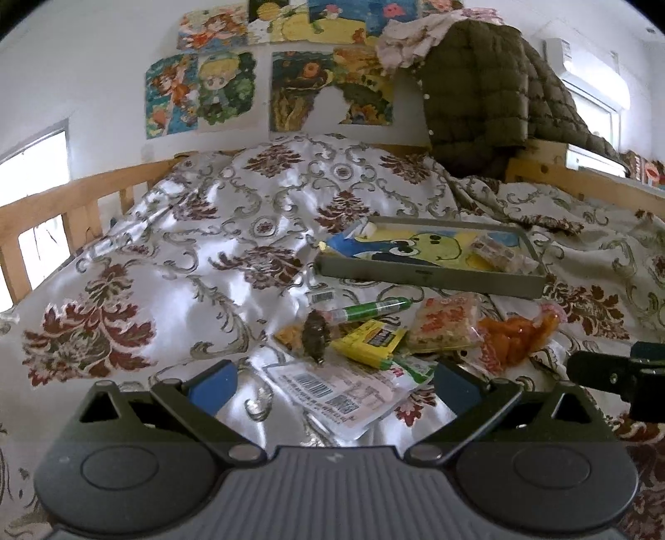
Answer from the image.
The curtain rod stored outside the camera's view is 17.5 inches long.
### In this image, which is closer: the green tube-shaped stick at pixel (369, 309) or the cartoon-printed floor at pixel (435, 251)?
The green tube-shaped stick.

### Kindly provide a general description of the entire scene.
A gripper faces a bed with a wooden frame, on which several small packaged items and a shallow container have been placed on patterned fabric. Colourful illustrations are fixed to the white wall behind, and a dark quilted garment is draped at the upper right.

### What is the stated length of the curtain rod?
17.5 inches

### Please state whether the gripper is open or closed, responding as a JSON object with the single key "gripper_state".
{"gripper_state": "open"}

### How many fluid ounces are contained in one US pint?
One US pint contains 16 US fluid ounces.

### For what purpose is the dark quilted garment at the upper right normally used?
Keeping the wearer warm

